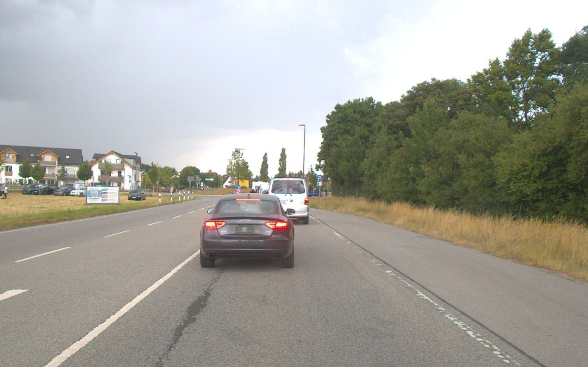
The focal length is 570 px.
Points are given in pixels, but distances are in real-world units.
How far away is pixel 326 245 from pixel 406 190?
24.5m

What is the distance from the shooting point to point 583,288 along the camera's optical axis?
32.4 feet

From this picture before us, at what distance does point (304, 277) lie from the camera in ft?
32.5

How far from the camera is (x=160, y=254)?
13.2 meters

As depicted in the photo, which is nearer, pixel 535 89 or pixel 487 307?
pixel 487 307

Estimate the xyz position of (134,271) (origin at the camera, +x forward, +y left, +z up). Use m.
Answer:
(10.47, 2.94, -1.54)

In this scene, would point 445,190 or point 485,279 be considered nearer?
point 485,279

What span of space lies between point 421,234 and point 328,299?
1467 centimetres

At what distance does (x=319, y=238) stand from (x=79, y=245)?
7070 millimetres

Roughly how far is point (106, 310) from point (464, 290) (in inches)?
212

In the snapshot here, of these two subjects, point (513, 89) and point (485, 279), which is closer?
point (485, 279)

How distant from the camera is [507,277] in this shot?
35.7ft

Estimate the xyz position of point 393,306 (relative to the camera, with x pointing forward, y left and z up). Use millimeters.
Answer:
(7600, -1325, -1563)

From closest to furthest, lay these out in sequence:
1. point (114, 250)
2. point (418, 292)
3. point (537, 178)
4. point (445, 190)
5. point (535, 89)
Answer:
1. point (418, 292)
2. point (114, 250)
3. point (537, 178)
4. point (445, 190)
5. point (535, 89)

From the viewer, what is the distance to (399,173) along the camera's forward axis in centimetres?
3997

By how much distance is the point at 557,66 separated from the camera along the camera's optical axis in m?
40.3

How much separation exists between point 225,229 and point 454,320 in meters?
4.70

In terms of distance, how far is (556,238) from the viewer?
1544 cm

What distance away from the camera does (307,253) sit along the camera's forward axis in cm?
1360

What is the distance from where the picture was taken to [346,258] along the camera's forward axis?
41.6ft

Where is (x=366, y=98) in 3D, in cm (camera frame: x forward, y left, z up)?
(7953, -1019, 1128)

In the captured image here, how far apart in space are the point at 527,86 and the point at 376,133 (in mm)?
24576

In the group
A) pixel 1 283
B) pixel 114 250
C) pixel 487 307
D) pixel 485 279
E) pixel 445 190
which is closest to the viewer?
pixel 487 307
